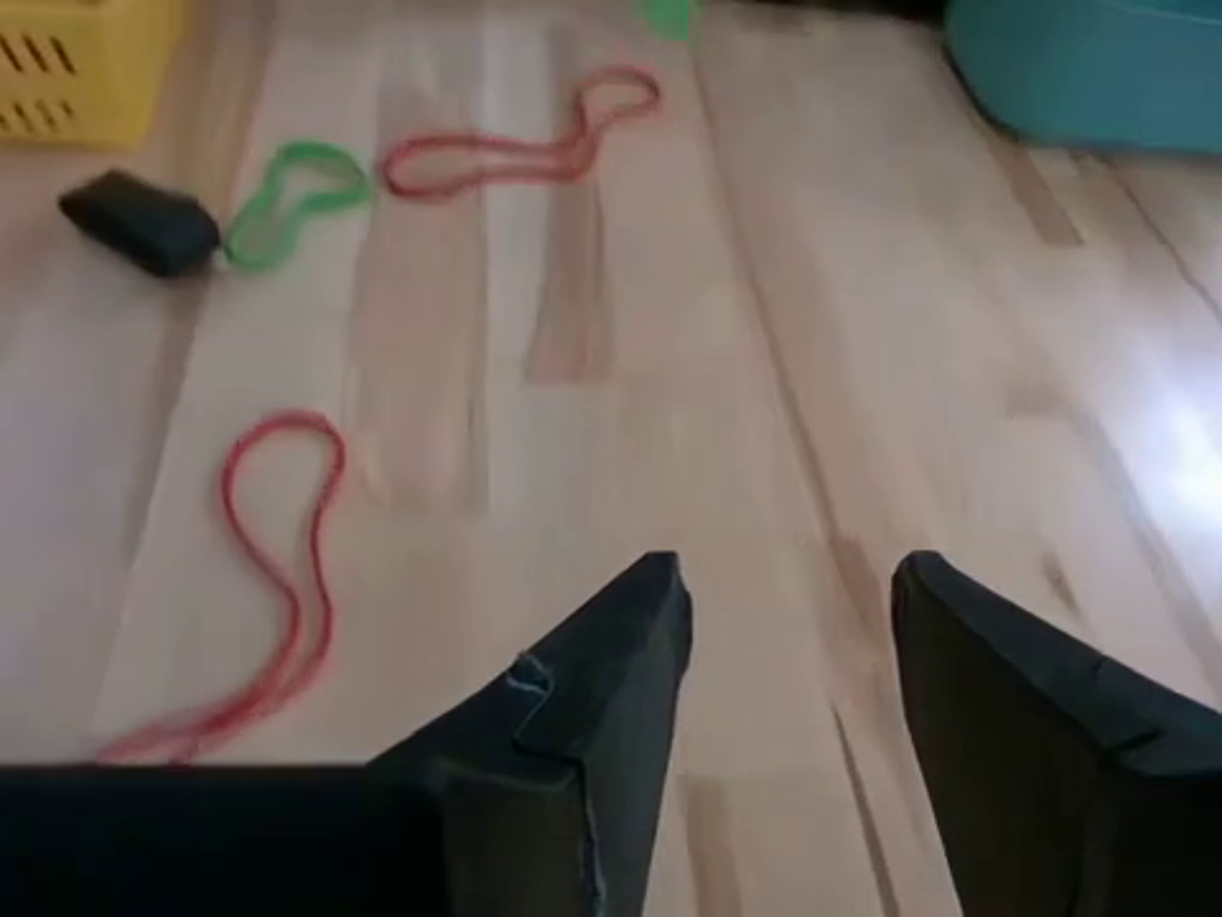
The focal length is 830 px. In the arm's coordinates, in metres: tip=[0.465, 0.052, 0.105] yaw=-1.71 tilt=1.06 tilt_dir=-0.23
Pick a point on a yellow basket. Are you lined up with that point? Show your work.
Yellow basket: at (42, 72)
Spot straight below the gripper: (690, 831)
Offset right in the picture ≈ -0.221 m
Offset up in the picture ≈ 0.206 m
Picture right, in the arm's axes = (cos(yaw), sin(yaw)) = (cos(-1.71), sin(-1.71)) = (-0.139, -0.990)
Picture up, in the arm's axes = (-sin(yaw), cos(yaw)) = (0.990, -0.139)
Move = offset right × picture right + offset up × picture up = -0.221 × (-0.139, -0.990) + 0.206 × (0.990, -0.139) = (0.235, 0.190) m
Target = tip + move = (0.465, 0.052) + (0.235, 0.190) = (0.700, 0.242) m
Distance to move = √(0.235² + 0.190²) = 0.302 m
Lined up (within 0.02 m)? 0.302 ≥ 0.02, so no
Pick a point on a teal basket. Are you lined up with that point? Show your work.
Teal basket: at (1167, 75)
Spot straight below the gripper: (690, 831)
Offset right in the picture ≈ 0.210 m
Offset up in the picture ≈ 0.328 m
Picture right, in the arm's axes = (cos(yaw), sin(yaw)) = (cos(-1.71), sin(-1.71)) = (-0.139, -0.990)
Picture up, in the arm's axes = (-sin(yaw), cos(yaw)) = (0.990, -0.139)
Move = offset right × picture right + offset up × picture up = 0.210 × (-0.139, -0.990) + 0.328 × (0.990, -0.139) = (0.296, -0.253) m
Target = tip + move = (0.465, 0.052) + (0.296, -0.253) = (0.761, -0.201) m
Distance to move = √(0.296² + (-0.253)²) = 0.389 m
Lined up (within 0.02 m)? 0.389 ≥ 0.02, so no
